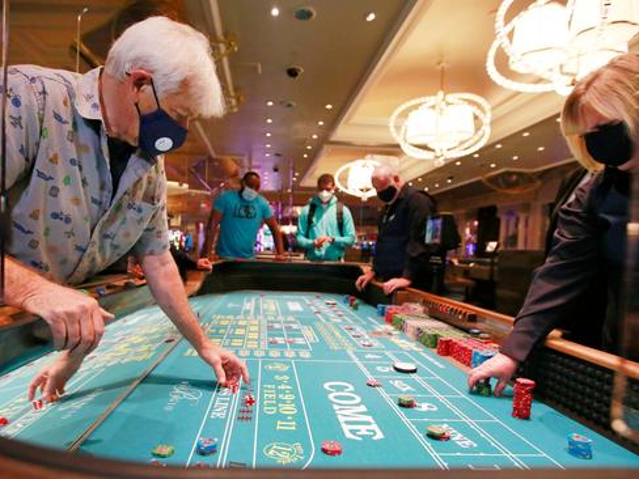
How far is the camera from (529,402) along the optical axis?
1.11 meters

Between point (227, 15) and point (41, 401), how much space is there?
176 inches

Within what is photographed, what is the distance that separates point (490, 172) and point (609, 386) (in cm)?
1186

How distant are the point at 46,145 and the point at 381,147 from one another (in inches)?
374

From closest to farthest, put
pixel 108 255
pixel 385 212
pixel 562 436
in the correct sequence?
pixel 562 436 < pixel 108 255 < pixel 385 212

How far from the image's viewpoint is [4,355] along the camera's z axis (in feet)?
1.93

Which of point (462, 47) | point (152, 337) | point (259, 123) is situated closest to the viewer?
point (152, 337)

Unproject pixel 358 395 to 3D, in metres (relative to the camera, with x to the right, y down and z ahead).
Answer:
(0.10, 0.42, 1.16)

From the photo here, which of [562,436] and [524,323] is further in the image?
[524,323]

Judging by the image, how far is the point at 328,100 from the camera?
6814mm

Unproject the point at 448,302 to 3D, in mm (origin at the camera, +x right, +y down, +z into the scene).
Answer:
(633, 316, 2187)

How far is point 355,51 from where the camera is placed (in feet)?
17.0

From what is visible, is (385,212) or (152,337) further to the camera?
(385,212)

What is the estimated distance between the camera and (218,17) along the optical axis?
14.1 feet

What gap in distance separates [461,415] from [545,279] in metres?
0.65

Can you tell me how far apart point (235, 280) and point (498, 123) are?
666 centimetres

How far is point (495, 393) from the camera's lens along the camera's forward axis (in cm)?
126

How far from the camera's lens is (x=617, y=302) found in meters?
1.49

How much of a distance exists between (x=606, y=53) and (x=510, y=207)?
40.2ft

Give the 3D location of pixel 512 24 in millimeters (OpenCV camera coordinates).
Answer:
(1601, -1805, 3739)

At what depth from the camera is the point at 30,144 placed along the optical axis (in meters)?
0.95

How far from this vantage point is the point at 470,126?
6.46 metres

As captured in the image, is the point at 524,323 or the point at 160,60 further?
the point at 524,323
